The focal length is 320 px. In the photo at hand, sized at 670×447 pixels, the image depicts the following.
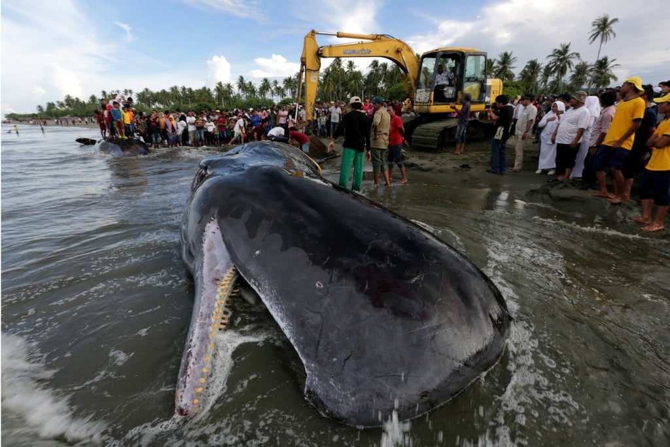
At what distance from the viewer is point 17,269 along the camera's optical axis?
409 cm

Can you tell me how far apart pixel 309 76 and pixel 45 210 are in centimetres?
1222

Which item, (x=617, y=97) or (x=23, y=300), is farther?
(x=617, y=97)

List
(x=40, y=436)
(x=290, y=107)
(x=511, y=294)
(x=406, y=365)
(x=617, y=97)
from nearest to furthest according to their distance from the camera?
(x=406, y=365), (x=40, y=436), (x=511, y=294), (x=617, y=97), (x=290, y=107)

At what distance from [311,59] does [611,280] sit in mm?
14868

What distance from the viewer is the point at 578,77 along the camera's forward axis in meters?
69.1

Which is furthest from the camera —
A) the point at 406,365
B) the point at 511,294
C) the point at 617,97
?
the point at 617,97

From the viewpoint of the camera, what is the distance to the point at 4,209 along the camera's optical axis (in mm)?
7184

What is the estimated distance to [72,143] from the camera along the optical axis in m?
25.9

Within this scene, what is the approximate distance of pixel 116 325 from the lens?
2869mm

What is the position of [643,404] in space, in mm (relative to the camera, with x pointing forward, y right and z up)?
(2045, 1973, -1159)

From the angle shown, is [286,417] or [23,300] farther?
[23,300]

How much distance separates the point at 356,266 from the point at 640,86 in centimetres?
716

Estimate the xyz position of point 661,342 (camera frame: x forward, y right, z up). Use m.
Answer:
(2.67, 2.73, -1.00)

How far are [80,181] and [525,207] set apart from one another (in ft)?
41.1

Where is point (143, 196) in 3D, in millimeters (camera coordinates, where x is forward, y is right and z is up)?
(7828, -4687, 657)

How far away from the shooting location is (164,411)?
199 cm

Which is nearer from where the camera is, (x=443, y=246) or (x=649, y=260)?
(x=443, y=246)

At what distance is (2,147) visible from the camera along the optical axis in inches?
957

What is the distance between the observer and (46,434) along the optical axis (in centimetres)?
191

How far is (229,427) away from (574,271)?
4.13 m

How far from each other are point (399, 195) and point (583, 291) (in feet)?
15.3

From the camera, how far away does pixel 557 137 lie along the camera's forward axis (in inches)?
316
